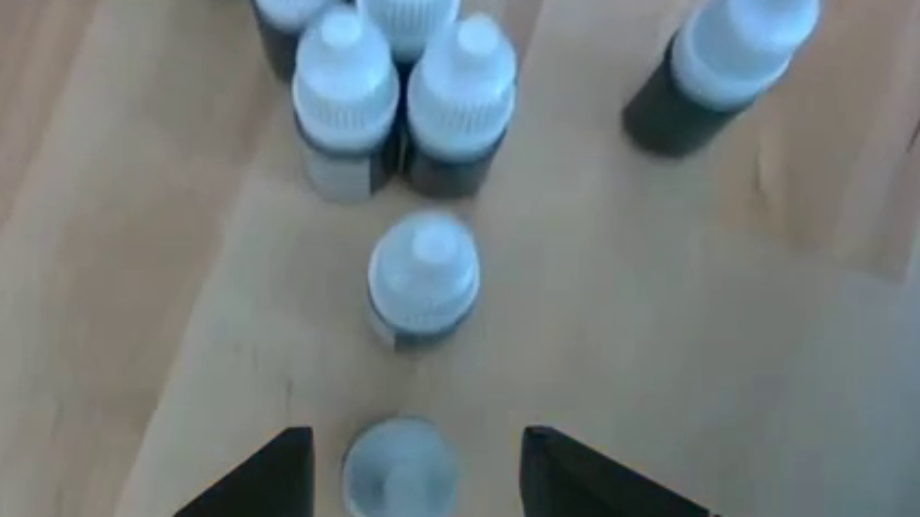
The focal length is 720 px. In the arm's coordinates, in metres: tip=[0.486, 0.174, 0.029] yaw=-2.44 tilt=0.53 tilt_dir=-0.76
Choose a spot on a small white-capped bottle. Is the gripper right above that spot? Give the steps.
Small white-capped bottle: at (423, 263)
Going straight down, the gripper lands at: (430, 468)
Offset right in the picture ~ -0.001 m
Offset up in the picture ~ 0.028 m
Picture right, in the arm's axes = (cos(yaw), sin(yaw)) = (cos(-2.44), sin(-2.44)) = (-0.764, -0.645)
Picture up, in the arm's axes = (-sin(yaw), cos(yaw)) = (0.645, -0.764)
Move = offset right * picture right + offset up * picture up = -0.001 * (-0.764, -0.645) + 0.028 * (0.645, -0.764) = (0.019, -0.021) m
New position = tip + move = (0.486, 0.174) + (0.019, -0.021) = (0.505, 0.153) m
Distance to move = sqrt(0.019**2 + (-0.021)**2) = 0.028 m
Lined up (within 0.02 m)? 0.028 >= 0.02, so no
